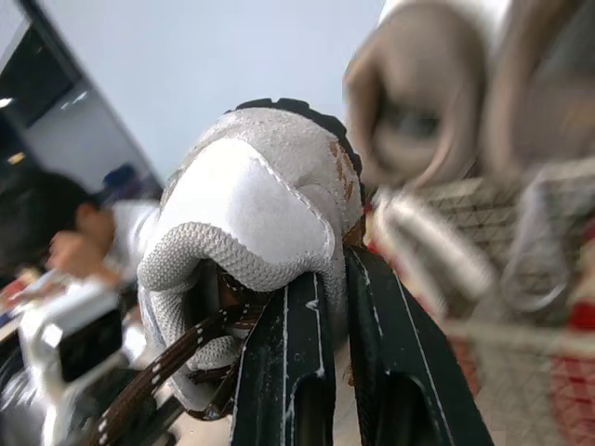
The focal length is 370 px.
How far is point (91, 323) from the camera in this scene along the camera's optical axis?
199 mm

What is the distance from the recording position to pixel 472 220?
209 mm

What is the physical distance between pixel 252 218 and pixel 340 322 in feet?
0.099

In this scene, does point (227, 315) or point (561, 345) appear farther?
point (561, 345)

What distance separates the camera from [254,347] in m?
0.062

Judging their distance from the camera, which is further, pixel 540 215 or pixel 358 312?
pixel 540 215

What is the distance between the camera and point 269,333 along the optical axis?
2.46 inches

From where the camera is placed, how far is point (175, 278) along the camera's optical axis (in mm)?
75

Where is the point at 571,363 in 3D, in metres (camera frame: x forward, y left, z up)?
(0.163, -0.125, -0.063)

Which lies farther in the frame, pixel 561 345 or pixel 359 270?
pixel 561 345

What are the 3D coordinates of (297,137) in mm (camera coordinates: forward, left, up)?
(90, 0, 22)

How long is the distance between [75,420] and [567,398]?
0.254 m

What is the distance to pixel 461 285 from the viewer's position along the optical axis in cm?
21.6

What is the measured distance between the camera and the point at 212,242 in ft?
0.210

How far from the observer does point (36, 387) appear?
0.655 feet

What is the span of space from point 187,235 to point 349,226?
0.160 ft

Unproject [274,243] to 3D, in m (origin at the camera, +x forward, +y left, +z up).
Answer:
(0.067, 0.004, -0.003)

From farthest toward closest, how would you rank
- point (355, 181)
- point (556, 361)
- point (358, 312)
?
point (556, 361), point (355, 181), point (358, 312)

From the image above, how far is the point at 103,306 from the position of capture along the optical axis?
0.672ft

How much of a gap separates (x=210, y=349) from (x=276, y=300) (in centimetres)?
2.5

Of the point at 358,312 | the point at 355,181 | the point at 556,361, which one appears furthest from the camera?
the point at 556,361

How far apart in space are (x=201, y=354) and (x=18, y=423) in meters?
0.246
